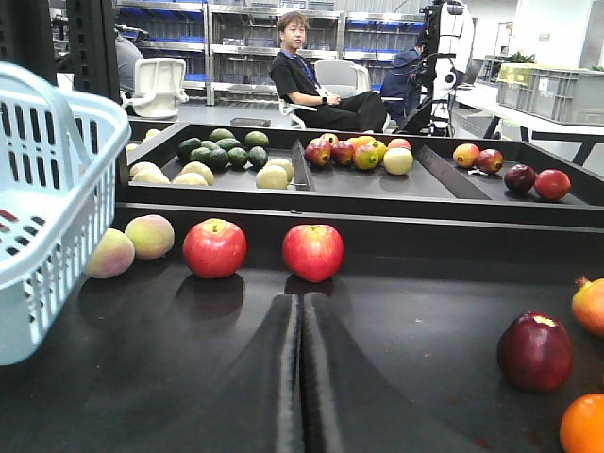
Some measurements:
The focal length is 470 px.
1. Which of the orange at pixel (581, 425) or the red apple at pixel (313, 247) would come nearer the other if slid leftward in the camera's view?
The orange.
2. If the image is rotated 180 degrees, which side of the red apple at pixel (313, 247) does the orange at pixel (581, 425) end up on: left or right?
Left.
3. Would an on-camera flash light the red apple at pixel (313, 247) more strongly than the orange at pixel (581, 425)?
No.
